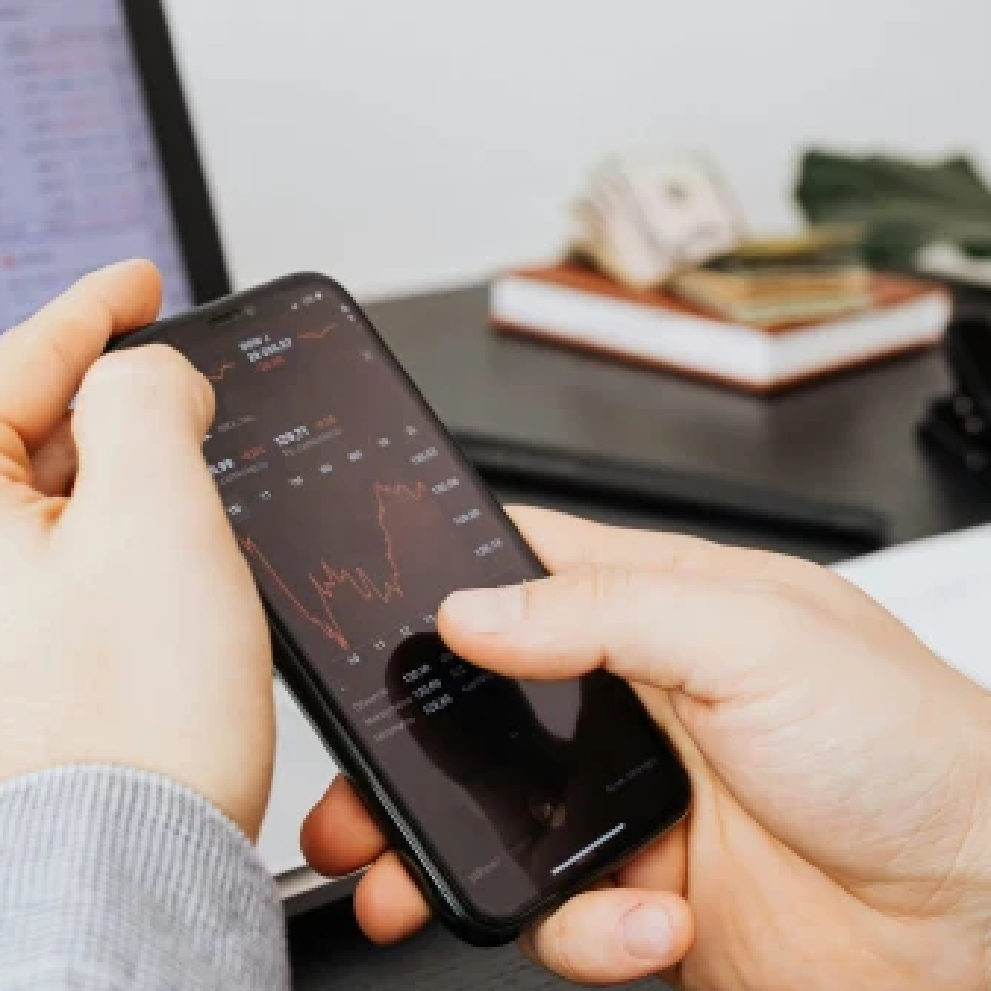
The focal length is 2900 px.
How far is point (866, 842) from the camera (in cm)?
63.7
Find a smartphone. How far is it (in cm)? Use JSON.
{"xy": [380, 595], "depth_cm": 63.7}
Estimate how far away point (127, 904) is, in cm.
49.6
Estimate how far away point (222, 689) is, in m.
0.534
